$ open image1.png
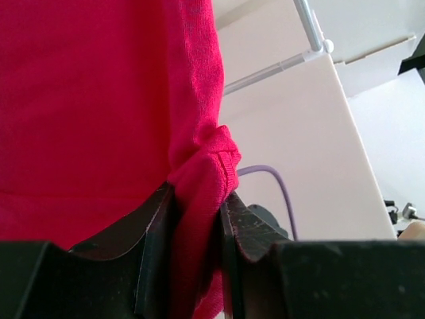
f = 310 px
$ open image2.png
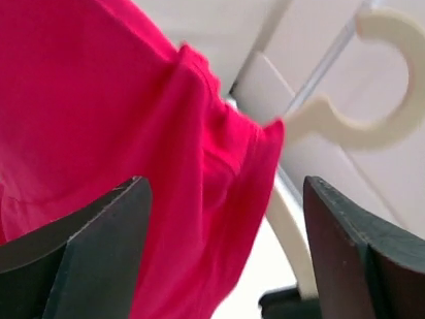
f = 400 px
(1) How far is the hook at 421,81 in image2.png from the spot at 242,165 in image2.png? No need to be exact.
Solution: ~11 centimetres
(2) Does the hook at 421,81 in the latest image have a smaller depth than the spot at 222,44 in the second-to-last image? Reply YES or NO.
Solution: YES
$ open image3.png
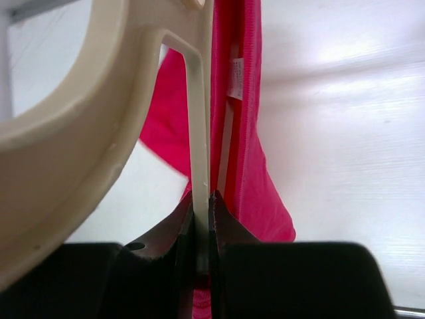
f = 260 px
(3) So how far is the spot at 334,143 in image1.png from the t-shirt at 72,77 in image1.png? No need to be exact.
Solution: ~71 centimetres
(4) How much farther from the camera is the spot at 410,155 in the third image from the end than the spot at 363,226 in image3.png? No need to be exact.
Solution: 134 centimetres
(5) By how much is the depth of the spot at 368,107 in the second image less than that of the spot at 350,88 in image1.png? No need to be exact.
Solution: 95 centimetres
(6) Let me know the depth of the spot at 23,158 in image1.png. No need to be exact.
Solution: ~18 centimetres
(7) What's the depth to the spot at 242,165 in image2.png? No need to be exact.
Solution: ~22 centimetres
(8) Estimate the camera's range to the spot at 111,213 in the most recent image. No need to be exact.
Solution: ~63 centimetres
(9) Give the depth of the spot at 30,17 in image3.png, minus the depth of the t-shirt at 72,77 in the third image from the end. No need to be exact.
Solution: 54 centimetres
